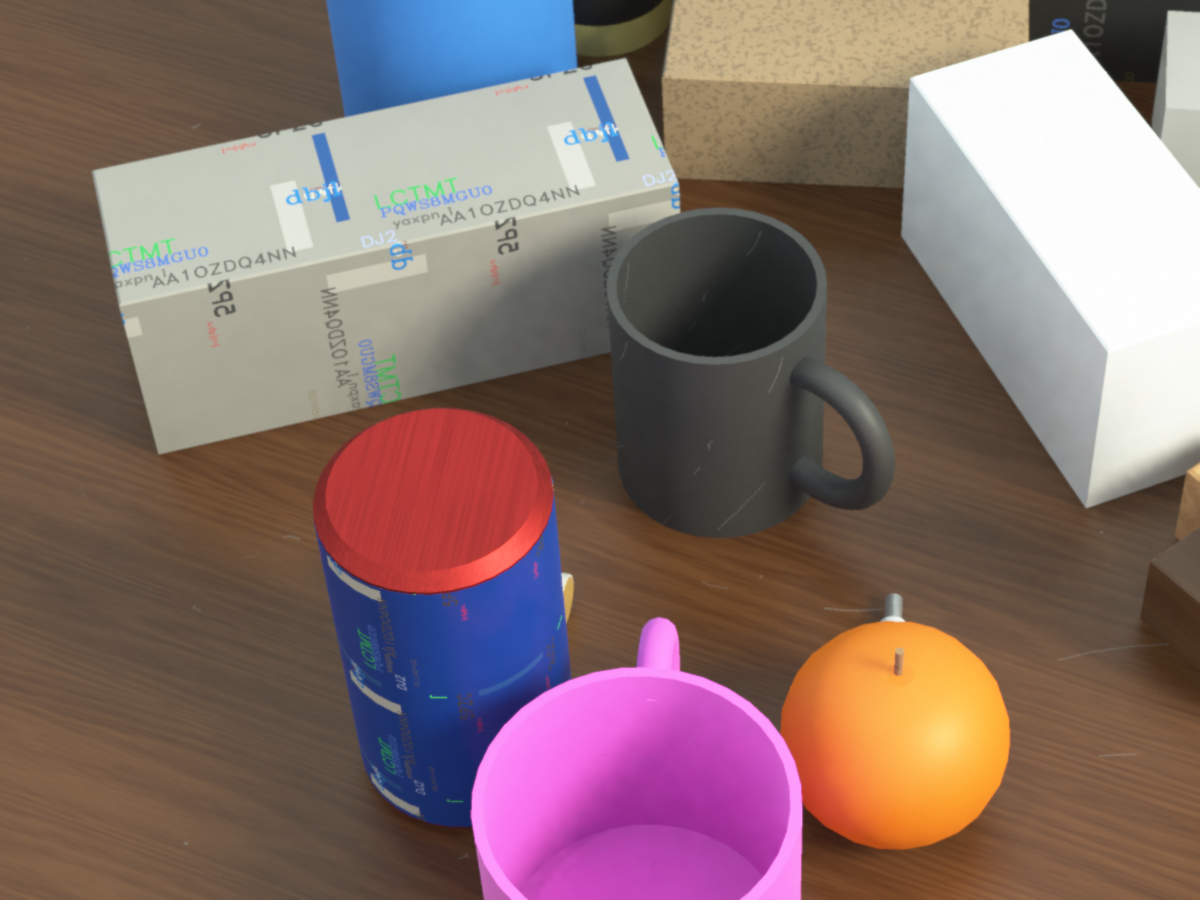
I'd like the distance from the camera to the mug at <738, 410>.
Answer:
807 millimetres
So how far away from us is the box at <380, 251> in this picture?
Answer:
846 millimetres
Q: distance between the mug at <738, 410> and the box at <380, 251>?
Answer:
131 millimetres
distance from camera to the point at <1049, 874>?
Answer:
764 millimetres
Let me check the distance from the point at <449, 369> to the point at <1049, 874>.
Answer:
271 millimetres
